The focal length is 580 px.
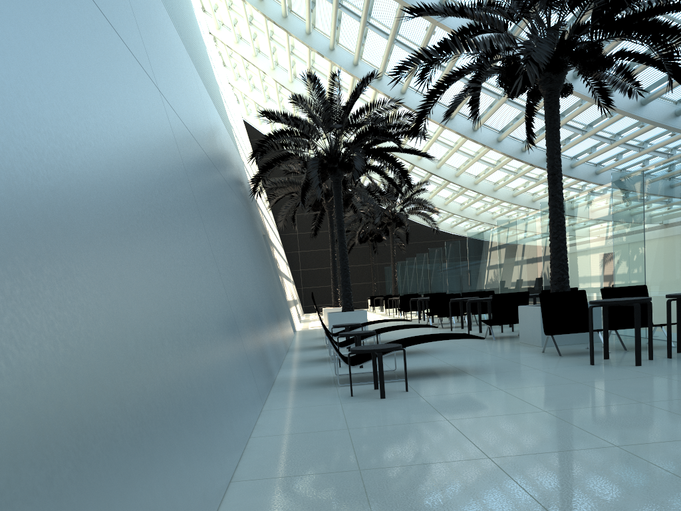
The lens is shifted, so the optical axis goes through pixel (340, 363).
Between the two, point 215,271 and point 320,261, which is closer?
point 215,271

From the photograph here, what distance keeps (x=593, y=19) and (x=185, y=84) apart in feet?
21.5

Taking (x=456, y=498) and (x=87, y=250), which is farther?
(x=456, y=498)

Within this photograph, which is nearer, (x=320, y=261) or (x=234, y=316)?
(x=234, y=316)

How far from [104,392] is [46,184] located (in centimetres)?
81

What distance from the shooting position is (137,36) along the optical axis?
5.36 metres

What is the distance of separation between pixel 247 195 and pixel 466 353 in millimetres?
8515

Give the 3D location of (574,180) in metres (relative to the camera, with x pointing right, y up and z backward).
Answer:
(9.19, 7.18, -22.80)

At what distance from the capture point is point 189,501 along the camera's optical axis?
2665mm

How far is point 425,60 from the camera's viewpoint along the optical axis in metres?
9.27

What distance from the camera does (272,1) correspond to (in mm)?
19896

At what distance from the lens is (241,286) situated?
748 cm

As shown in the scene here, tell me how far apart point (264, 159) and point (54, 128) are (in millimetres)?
38429

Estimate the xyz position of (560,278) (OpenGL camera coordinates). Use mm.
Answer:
(3663, 1416, -9662)

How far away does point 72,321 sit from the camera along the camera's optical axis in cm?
201

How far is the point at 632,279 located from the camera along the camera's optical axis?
365 inches

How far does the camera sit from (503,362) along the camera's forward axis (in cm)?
788

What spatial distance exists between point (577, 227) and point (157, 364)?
34.8 ft

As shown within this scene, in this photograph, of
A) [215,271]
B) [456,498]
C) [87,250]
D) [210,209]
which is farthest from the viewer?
[210,209]

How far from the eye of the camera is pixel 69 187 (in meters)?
2.39

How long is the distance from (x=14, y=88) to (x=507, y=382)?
17.3 ft

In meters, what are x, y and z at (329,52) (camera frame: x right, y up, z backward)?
(-0.38, 10.83, -20.18)

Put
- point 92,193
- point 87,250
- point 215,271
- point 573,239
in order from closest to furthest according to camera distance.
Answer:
point 87,250, point 92,193, point 215,271, point 573,239
